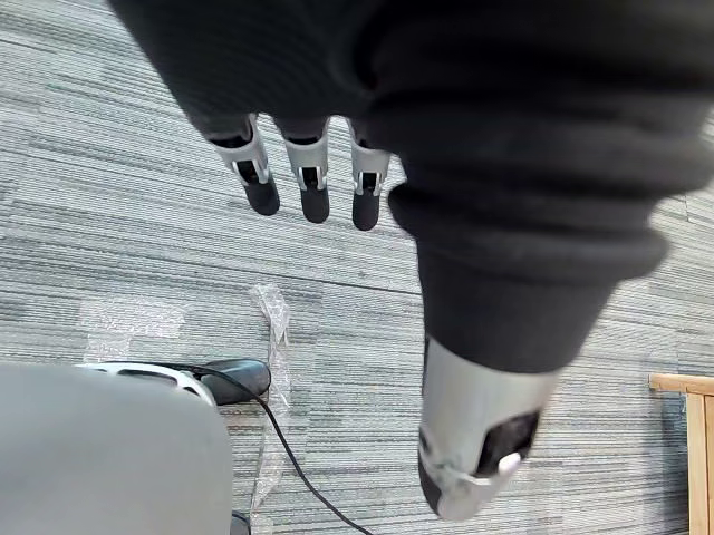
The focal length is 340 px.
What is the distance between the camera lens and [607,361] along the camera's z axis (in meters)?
0.763

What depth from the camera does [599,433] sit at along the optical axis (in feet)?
2.417

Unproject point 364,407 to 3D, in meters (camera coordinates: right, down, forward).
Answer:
(-0.001, 0.227, 0.591)

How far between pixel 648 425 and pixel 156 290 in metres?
1.073

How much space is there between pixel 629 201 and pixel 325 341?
21.98 inches

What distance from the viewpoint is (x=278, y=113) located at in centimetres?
7.5

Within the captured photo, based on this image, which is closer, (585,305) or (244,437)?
(585,305)

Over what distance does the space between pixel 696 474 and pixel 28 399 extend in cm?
108.7

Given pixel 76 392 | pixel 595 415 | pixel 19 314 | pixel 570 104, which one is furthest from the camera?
pixel 595 415

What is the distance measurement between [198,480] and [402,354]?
45.8 centimetres

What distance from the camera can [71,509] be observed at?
0.136 metres

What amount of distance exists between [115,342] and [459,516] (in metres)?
0.562

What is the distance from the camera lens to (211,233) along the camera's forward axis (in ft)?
1.801

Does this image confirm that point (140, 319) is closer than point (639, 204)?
No

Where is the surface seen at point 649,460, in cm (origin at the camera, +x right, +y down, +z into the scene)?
(66.3, 42.3, 77.1)

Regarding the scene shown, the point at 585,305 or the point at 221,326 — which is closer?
the point at 585,305

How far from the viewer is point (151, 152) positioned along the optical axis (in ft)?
1.760

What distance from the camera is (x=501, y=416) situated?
71 mm

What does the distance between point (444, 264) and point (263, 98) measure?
51 mm

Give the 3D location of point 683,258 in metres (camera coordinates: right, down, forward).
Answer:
(0.838, -0.055, 0.873)

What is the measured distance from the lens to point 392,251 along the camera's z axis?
2.091 ft

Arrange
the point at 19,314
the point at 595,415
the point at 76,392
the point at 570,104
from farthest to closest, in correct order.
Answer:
the point at 595,415
the point at 19,314
the point at 76,392
the point at 570,104

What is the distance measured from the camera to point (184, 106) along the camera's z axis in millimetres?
85
